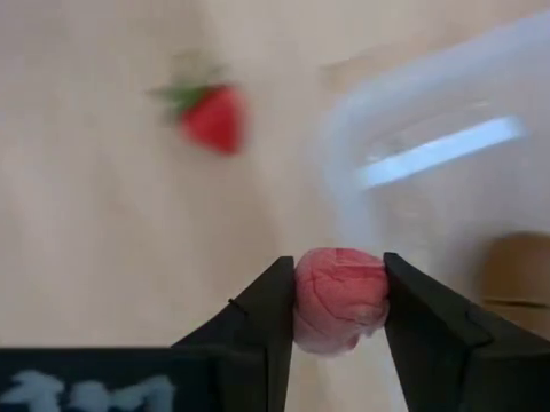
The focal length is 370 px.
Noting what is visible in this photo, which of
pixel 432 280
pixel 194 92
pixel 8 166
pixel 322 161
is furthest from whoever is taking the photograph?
pixel 8 166

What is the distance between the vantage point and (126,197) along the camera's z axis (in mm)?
211

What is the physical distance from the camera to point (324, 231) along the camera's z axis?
0.647ft

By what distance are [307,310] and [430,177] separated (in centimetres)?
13.0

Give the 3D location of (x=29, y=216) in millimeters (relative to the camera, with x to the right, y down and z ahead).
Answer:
(-140, 6, 220)

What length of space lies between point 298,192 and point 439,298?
128 mm

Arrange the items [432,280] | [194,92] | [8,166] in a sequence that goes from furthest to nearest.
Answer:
[8,166]
[194,92]
[432,280]

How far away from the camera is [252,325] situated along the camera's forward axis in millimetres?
65

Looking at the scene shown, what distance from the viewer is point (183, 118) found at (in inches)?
6.75

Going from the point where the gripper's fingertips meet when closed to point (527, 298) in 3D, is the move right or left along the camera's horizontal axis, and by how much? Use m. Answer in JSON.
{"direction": "right", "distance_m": 0.090}

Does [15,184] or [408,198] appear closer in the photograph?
[408,198]

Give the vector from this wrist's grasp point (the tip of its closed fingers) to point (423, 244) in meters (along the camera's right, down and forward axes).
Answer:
(0.061, 0.001, 0.082)

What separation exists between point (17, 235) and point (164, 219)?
0.291 feet

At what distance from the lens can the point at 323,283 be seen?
88mm

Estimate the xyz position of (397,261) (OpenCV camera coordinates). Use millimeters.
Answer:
(33, 15, 97)

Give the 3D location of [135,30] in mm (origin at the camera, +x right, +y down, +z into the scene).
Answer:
(-73, -93, 201)

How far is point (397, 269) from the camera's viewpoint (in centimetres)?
9.1

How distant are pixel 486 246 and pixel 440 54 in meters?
0.10

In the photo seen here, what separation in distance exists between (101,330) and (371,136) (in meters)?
0.19

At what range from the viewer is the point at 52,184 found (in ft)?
0.71

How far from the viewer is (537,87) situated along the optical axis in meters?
0.17

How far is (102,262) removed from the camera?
216 mm

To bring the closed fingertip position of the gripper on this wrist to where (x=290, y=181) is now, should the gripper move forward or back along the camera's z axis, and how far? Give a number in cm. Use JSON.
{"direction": "forward", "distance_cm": 8.9}

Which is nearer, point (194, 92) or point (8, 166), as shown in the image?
point (194, 92)

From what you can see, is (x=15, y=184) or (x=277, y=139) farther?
(x=15, y=184)

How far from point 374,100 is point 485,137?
60 mm

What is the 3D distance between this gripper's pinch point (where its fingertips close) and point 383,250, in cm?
9.5
